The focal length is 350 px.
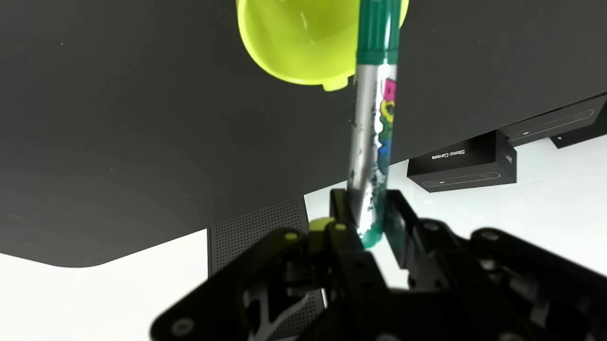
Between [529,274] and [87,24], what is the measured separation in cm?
30.6

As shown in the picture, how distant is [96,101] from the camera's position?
315 mm

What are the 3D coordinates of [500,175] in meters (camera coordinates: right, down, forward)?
(0.398, 0.008, 0.713)

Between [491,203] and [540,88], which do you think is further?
[491,203]

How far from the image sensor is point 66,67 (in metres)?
0.28

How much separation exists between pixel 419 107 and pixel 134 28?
11.63 inches

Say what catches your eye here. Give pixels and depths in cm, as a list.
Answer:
- dark table (118,127): 34.7 cm
- green marker (372,123): 14.8 cm

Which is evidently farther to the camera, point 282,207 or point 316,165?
point 282,207

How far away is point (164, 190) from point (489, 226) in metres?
0.72

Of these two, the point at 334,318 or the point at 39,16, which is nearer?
the point at 334,318

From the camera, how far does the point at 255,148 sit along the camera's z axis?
412mm

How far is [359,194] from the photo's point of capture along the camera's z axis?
0.514ft

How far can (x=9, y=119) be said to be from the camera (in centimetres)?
31.5

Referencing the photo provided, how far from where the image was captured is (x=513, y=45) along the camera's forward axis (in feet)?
1.12

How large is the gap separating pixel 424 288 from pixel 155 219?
48.0cm

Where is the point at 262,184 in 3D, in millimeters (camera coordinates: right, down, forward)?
(-60, 17, 481)

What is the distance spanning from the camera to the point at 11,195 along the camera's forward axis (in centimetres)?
40.8

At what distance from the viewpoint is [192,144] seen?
1.269 ft
